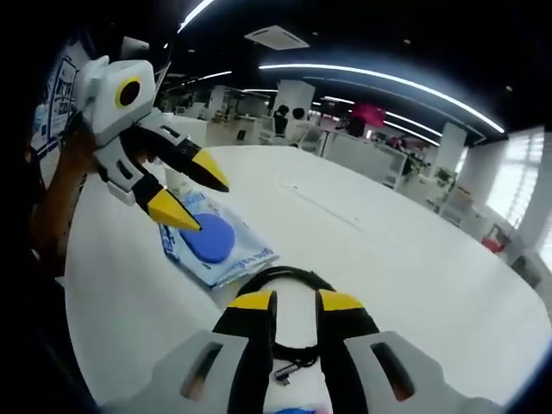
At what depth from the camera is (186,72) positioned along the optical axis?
3607 millimetres

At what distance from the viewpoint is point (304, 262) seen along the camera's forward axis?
10.93 inches

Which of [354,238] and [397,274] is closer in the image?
[397,274]

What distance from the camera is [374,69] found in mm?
2643

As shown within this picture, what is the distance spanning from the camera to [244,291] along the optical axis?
0.196m

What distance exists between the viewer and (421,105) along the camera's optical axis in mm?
3342

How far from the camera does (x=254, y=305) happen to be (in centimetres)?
8.6

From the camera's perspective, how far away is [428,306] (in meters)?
0.226

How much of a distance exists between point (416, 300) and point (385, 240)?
0.179 meters

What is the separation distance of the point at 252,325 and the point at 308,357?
0.122 metres

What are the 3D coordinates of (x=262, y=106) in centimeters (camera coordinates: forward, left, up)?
(467.7, 91.6, 300.9)

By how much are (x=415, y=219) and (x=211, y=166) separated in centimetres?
67.5

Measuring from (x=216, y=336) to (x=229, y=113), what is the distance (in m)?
5.746

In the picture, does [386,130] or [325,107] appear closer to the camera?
[325,107]

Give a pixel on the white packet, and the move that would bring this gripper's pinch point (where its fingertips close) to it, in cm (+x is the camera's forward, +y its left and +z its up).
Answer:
[225, 251], offset (10.9, 10.6, -0.2)

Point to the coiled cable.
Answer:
(290, 315)

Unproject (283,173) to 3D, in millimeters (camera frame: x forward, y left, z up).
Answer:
(621, 37, 124)

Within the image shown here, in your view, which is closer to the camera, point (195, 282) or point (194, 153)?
point (194, 153)

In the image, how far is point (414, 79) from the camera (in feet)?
7.506
